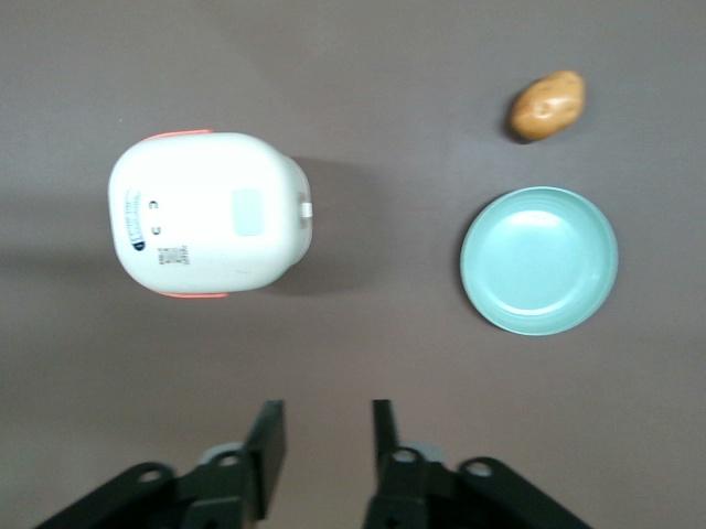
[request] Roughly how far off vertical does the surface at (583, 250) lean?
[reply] 77 deg
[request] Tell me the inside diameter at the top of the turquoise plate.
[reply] 185 millimetres
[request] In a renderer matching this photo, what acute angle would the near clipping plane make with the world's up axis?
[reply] 81 deg
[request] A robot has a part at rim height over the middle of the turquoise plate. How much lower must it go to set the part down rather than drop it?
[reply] 14 millimetres
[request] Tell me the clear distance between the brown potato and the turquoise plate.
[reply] 60 millimetres
